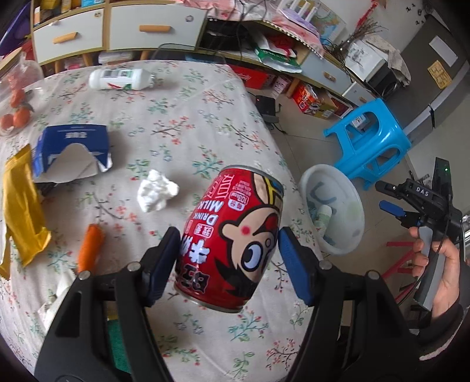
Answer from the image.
The physical width of the red milk can located at (232, 238) comes out to 53 mm.
In camera coordinates, the floral tablecloth located at (187, 123) has a depth of 248 mm.
Checking the bin located at (356, 205) against the crumpled tissue located at (157, 192), the one with less depth is the crumpled tissue.
Along the camera's viewing axis, the red milk can located at (232, 238) is 88 mm out.
